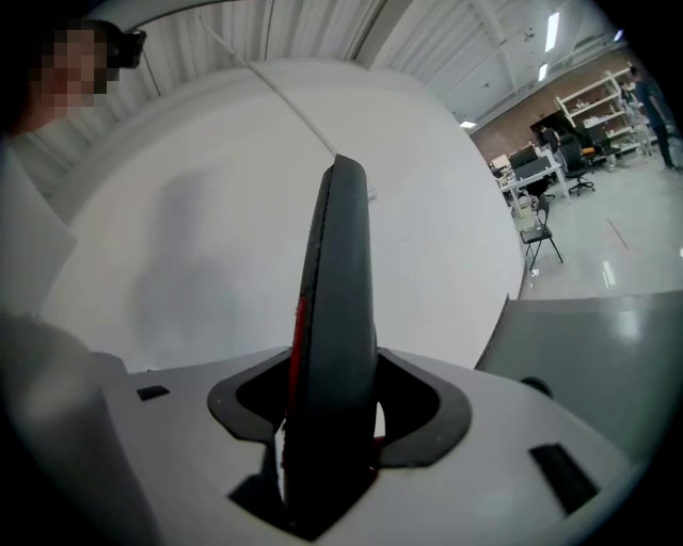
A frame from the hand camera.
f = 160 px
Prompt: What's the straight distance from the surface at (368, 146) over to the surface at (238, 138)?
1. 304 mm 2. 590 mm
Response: 2.

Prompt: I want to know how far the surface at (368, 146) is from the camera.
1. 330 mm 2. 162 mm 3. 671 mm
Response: 3.

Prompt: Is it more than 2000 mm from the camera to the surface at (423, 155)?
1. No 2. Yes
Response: 1.

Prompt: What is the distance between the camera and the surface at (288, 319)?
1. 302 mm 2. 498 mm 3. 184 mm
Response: 2.

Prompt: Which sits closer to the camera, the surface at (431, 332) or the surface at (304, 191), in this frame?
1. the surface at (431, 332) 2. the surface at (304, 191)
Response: 2.

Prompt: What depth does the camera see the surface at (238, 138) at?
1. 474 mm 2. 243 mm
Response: 1.

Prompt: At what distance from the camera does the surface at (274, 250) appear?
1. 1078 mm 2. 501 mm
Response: 2.

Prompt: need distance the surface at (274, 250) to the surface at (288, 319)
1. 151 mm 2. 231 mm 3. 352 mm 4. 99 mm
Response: 2.

